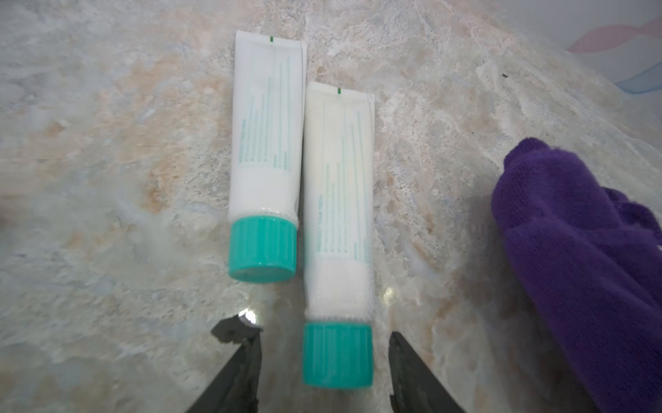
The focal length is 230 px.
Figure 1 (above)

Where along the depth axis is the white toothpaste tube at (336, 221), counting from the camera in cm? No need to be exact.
11
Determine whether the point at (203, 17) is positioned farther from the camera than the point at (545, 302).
yes
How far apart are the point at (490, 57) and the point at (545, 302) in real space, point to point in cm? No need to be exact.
22
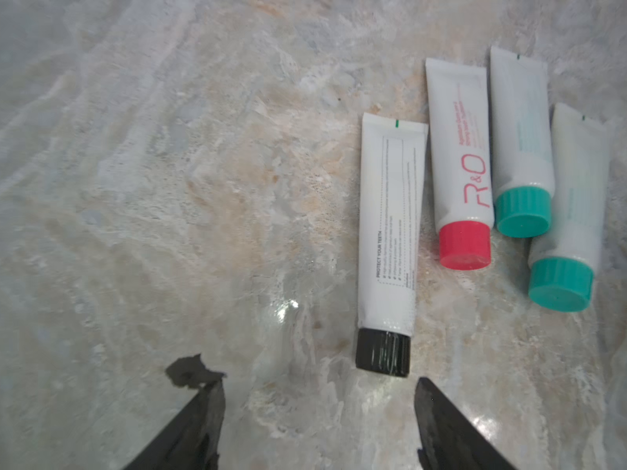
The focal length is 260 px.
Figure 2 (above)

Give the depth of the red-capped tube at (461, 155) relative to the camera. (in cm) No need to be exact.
16
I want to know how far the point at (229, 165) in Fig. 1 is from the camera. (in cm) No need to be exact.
13
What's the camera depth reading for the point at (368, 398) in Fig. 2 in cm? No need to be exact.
14
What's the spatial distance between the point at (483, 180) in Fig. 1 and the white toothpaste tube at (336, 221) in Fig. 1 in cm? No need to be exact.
12
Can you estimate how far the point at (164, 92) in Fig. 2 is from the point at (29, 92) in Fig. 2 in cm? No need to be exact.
8
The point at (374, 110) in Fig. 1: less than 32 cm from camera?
yes
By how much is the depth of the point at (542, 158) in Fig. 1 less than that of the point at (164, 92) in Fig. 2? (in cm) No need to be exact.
6
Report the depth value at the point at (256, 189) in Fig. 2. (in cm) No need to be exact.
17
